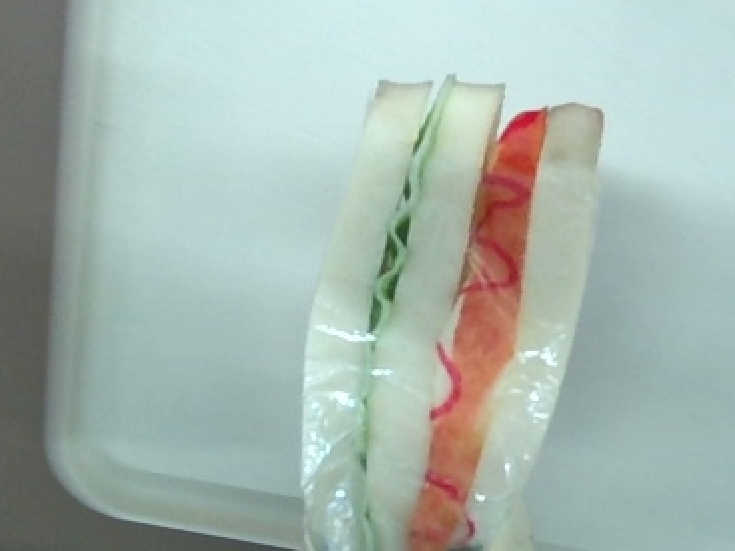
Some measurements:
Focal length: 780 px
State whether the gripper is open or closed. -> Can't tell, no gripper is visible
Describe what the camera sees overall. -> A sandwich, partly covered in shiny clear wrap, is on a pale tray-like surface with a rounded corner. Its layers are seen edge-on, with a wavy green layer and an orange-red layer between pale slices. The area outside the pale surface is grey.
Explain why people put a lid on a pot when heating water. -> A lid traps heat and steam, so the water boils sooner and uses less energy.
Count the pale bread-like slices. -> Three
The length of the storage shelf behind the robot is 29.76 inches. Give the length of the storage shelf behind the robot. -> 29.76 inches
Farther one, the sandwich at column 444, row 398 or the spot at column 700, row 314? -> spot at column 700, row 314
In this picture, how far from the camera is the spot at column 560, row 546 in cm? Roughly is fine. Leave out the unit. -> 33
